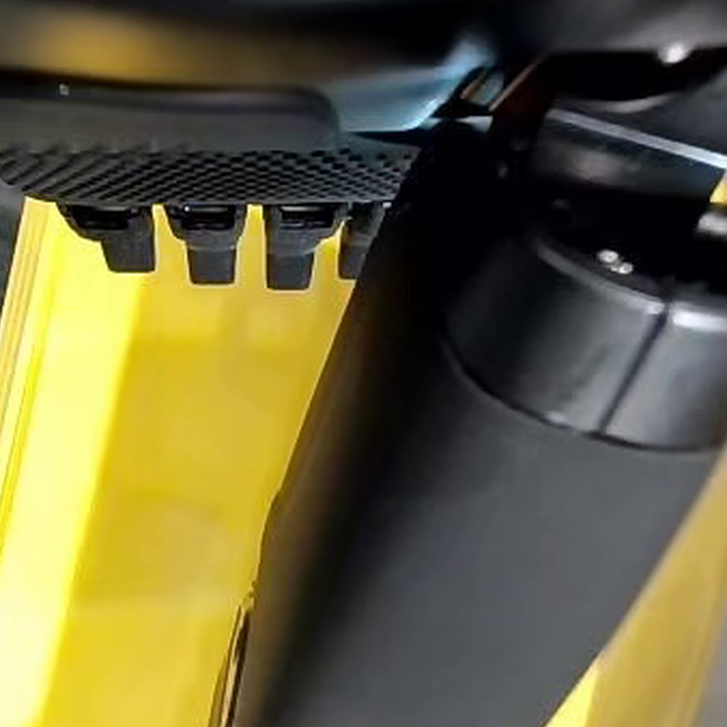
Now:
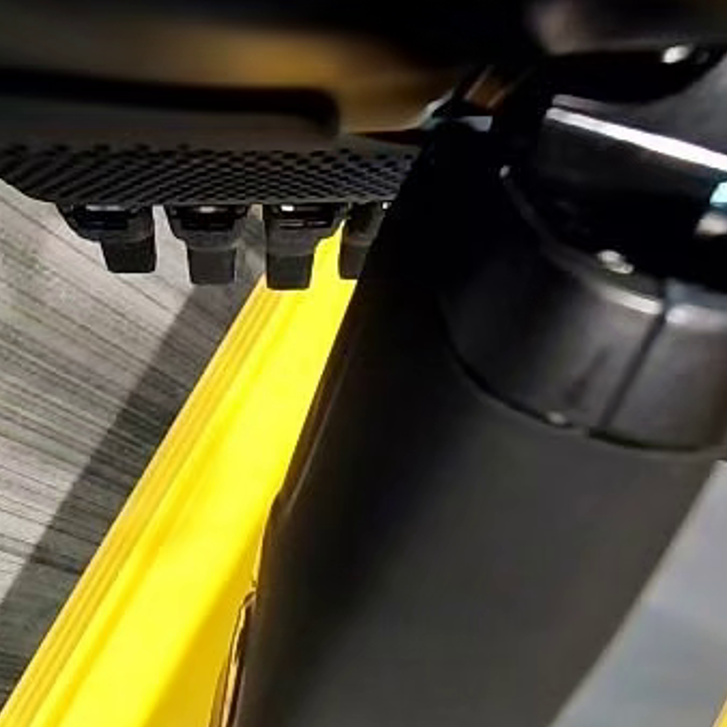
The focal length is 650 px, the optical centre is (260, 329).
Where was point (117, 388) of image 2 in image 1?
out of view
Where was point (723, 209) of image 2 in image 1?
on the gripper
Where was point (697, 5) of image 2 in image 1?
on the gripper
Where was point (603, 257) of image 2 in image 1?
on the gripper
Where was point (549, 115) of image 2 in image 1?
on the gripper
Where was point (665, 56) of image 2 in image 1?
on the gripper
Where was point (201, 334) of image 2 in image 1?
hidden
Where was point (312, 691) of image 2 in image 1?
on the gripper
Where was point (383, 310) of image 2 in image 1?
on the gripper
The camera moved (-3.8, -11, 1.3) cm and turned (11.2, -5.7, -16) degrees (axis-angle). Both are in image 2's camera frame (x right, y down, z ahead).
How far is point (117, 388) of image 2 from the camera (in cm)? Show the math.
Same point in image 1: out of view, so can't triangulate
Depth ≈ 63.8 cm
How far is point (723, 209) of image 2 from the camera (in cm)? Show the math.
Same point in image 1: it moves with the camera, so can't triangulate
Depth ≈ 5.0 cm
